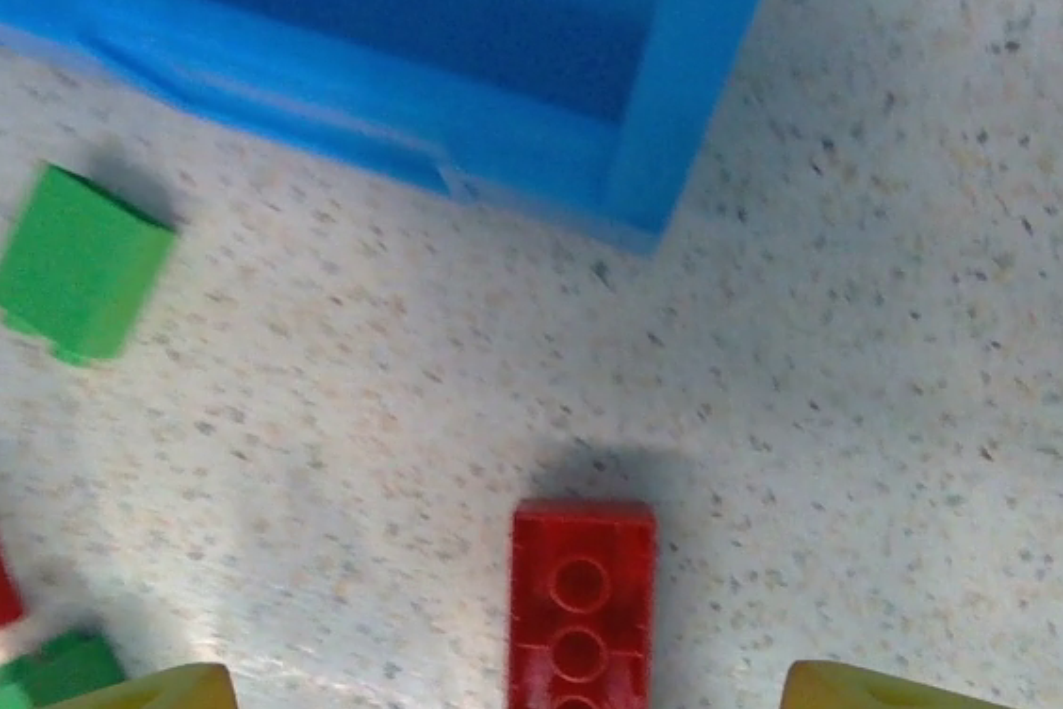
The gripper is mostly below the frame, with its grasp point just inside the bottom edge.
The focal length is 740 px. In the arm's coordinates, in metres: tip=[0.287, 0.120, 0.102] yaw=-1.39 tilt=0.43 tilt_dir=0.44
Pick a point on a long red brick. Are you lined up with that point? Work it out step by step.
Long red brick: pixel (579, 645)
Going straight down, the gripper lands at: (544, 563)
Error right in the picture ≈ 0.008 m
Error up in the picture ≈ -0.020 m
Picture right, in the arm's axes = (cos(yaw), sin(yaw)) = (cos(-1.39), sin(-1.39)) = (0.180, -0.984)
Picture up, in the arm's axes = (-sin(yaw), cos(yaw)) = (0.984, 0.180)
Move = error right × picture right + error up × picture up = 0.008 × (0.180, -0.984) + (-0.020) × (0.984, 0.180) = (-0.018, -0.011) m
Target = tip + move = (0.287, 0.120) + (-0.018, -0.011) = (0.269, 0.109) m
Length of the move = √((-0.018)² + (-0.011)²) = 0.021 m
Lined up (within 0.02 m)? 0.021 ≥ 0.02, so no
